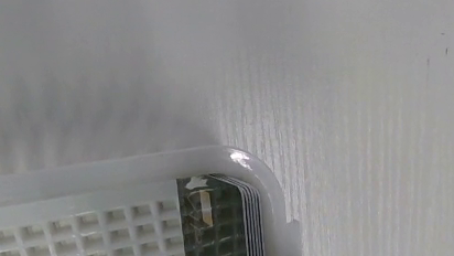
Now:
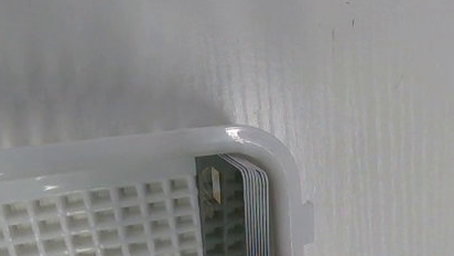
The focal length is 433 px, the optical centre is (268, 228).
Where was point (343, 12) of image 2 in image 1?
[441, 38]
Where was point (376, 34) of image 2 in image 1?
out of view
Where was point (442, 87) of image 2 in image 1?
out of view
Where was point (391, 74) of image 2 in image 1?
out of view
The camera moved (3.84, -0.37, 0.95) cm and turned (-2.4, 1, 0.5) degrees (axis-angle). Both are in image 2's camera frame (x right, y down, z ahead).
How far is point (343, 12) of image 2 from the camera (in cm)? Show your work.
Same point in image 1: (441, 38)
Lens distortion: small
With the camera's turn undone = (441, 38) rotated by (2.4, -1, -0.5) degrees = (434, 16)
Disparity in x = 434 - 343 = 91 px
Pixels from centre = 434 - 268 = 166 px
Depth = (focal length * move right - pixels from centre * move ahead) / disparity = (433 * 3.84 - 166 * 0.95) / 91 = (1662.72 - 157.7) / 91 = 1505.02 / 91 = 16.5 cm
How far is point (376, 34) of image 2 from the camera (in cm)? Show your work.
Same point in image 1: out of view, so can't triangulate
Depth by eye: about 17.0 cm
